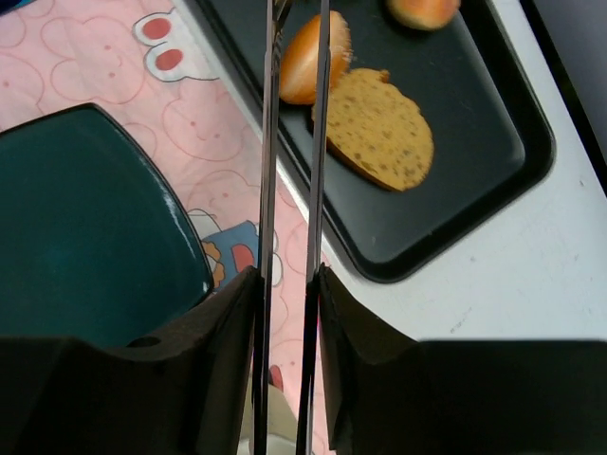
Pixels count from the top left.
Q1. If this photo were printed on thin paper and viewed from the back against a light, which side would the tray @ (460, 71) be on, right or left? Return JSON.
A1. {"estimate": "left"}

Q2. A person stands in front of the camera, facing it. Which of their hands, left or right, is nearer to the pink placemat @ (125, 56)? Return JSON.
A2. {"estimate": "right"}

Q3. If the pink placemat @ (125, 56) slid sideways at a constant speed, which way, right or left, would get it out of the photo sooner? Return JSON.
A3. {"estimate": "left"}

